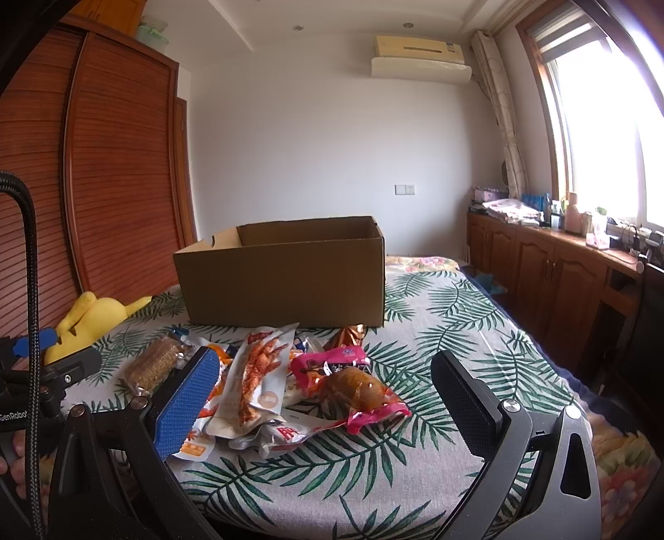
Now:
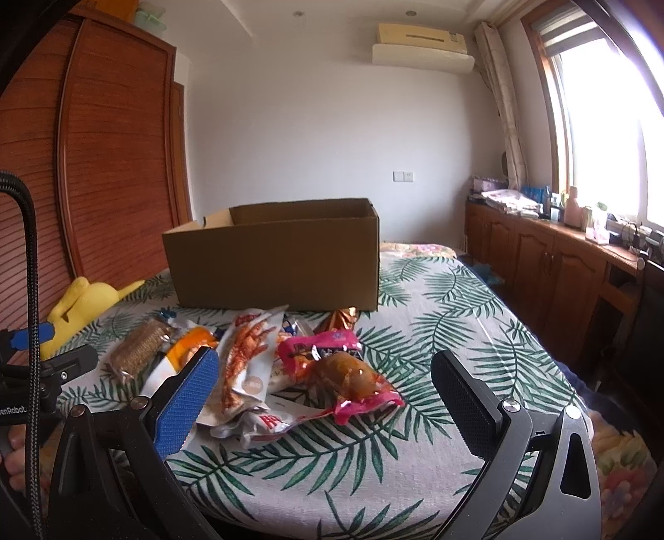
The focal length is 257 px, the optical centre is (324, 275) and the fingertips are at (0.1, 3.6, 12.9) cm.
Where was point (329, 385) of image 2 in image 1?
[341, 398]
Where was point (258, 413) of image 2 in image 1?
[275, 425]
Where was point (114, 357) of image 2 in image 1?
[128, 373]
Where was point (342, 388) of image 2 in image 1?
[353, 400]
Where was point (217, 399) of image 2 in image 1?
[234, 413]
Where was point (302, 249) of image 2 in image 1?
[311, 269]
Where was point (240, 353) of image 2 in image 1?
[254, 369]
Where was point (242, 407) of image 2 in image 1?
[259, 420]
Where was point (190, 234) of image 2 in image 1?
[200, 254]
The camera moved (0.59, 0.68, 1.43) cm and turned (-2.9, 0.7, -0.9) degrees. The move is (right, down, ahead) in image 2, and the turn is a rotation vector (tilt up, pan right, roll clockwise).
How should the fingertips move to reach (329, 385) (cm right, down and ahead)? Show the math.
Same point in image 1: (341, 398)
Lens distortion: small
Without the rotation = (341, 398) rotated by (2.9, -0.7, 0.9) degrees = (336, 383)
Shift in x = 336 − 329 = 7 px, too small to triangulate
Depth ≈ 18.7 cm
Right of the camera ≈ 0.4 cm
Down from the camera ≈ 8.6 cm
Offset = (right, down, depth) − fingertips = (0.4, 8.6, 18.7) − (0.1, 3.6, 12.9) = (0.3, 5.0, 5.8) cm
Between the fingers? no
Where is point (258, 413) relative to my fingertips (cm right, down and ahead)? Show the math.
Same point in image 1: (275, 425)
Lens distortion: too large to triangulate
Depth ≈ 16.2 cm
Right of the camera ≈ -4.8 cm
Down from the camera ≈ 10.0 cm
Offset = (right, down, depth) − fingertips = (-4.8, 10.0, 16.2) − (0.1, 3.6, 12.9) = (-4.9, 6.4, 3.3) cm
Between the fingers? no
